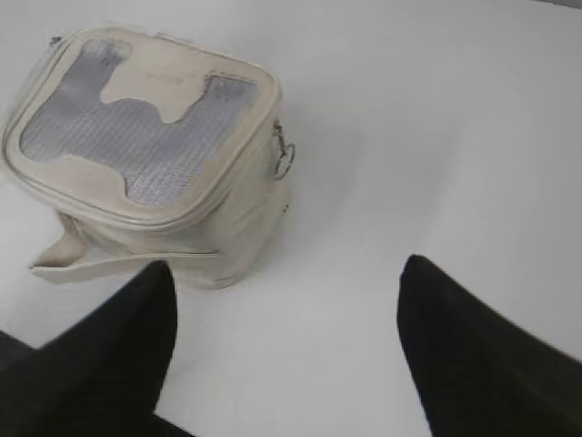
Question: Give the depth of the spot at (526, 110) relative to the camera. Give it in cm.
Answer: 44.0

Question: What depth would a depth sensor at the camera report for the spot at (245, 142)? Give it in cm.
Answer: 27.1

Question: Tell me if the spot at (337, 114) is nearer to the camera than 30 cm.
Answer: no

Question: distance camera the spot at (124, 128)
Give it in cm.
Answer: 28.6

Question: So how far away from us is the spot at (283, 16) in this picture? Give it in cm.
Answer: 52.1

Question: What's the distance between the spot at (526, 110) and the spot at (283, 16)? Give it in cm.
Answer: 28.2

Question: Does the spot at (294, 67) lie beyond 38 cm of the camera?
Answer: yes

